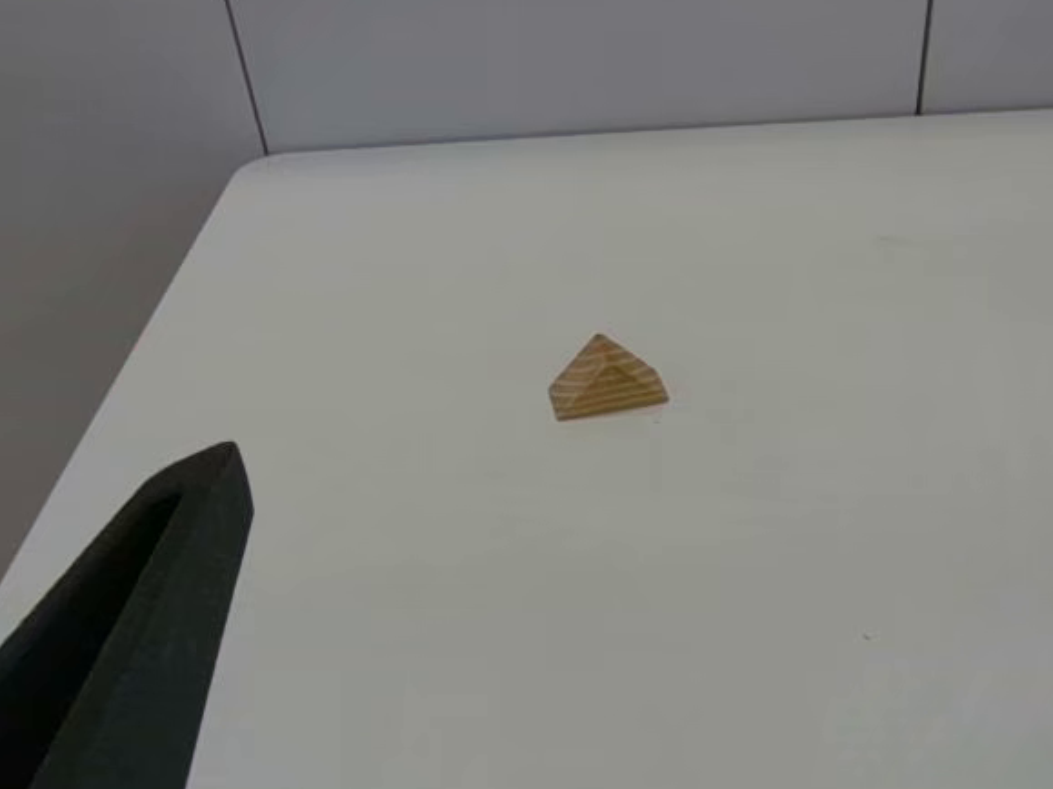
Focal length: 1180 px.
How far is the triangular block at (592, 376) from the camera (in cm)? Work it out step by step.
Actual size ≈ 4.3 cm
Edges: (550, 385), (650, 365)
Apparent size = √((650 − 550)² + (385 − 365)²) = 102 px
Distance from the camera = focal length × actual size ÷ apparent size = 1180 × 4.3 ÷ 102 = 49.7 cm
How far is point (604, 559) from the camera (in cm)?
43.0
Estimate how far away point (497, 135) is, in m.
0.72
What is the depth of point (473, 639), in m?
0.40
